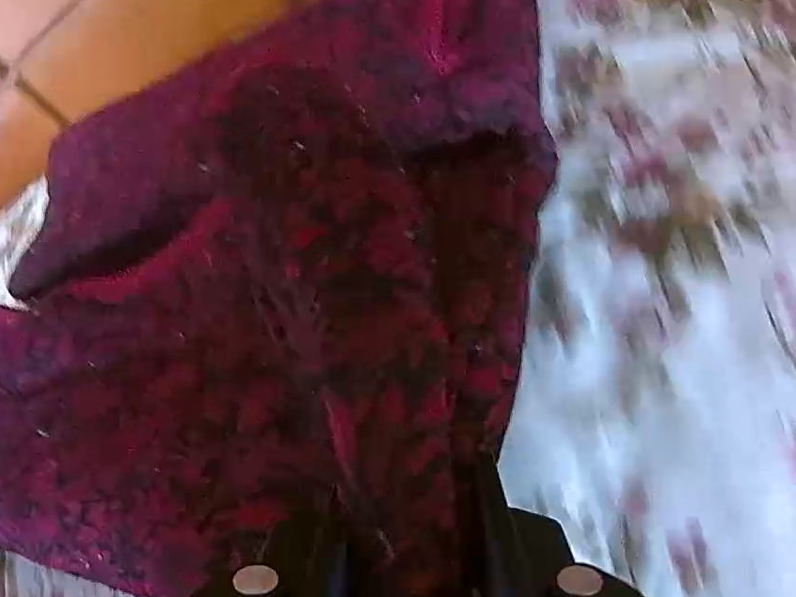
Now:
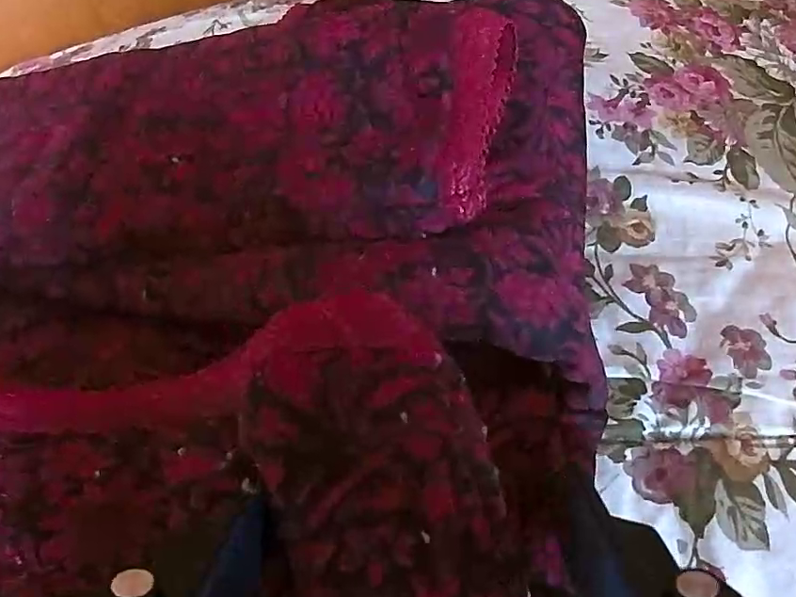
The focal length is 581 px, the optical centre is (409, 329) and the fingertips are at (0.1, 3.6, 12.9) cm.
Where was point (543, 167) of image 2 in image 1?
[498, 27]
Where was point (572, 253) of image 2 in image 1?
[519, 68]
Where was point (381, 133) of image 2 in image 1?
[386, 42]
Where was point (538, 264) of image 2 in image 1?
[491, 77]
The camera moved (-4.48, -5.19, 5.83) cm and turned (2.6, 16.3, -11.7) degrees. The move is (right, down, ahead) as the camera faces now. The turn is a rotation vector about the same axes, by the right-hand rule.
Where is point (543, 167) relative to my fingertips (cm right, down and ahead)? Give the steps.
In image 1: (498, 27)
Lens distortion: too large to triangulate
Estimated depth ~ 16.2 cm
Right of the camera ~ 3.9 cm
Down from the camera ~ -4.8 cm
From the fingertips = (right, down, depth) - fingertips = (3.9, -4.8, 16.2) - (0.1, 3.6, 12.9) = (3.8, -8.4, 3.3) cm
Would the fingertips close on that exact spot? no
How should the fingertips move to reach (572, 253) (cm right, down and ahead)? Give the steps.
In image 1: (519, 68)
Lens distortion: significant, but it mostly cancels in the depth
Corrected for the turn = (519, 68) rotated by (-2.6, -16.3, 11.7) degrees = (399, 115)
Shift in x = 399 - 572 = -173 px
Pixels from centre = 399 - 409 = -10 px
Depth = (focal length * move right - pixels from centre * move ahead) / shift = (581 * (-4.48) - (-10) * 5.83) / (-173) = (-2602.88 - (-58.3)) / (-173) = -2544.58 / (-173) = 14.7 cm
Right of the camera ~ 4.3 cm
Down from the camera ~ -2.0 cm
From the fingertips = (right, down, depth) - fingertips = (4.3, -2.0, 14.7) - (0.1, 3.6, 12.9) = (4.2, -5.6, 1.8) cm
Would the fingertips close on that exact spot? no
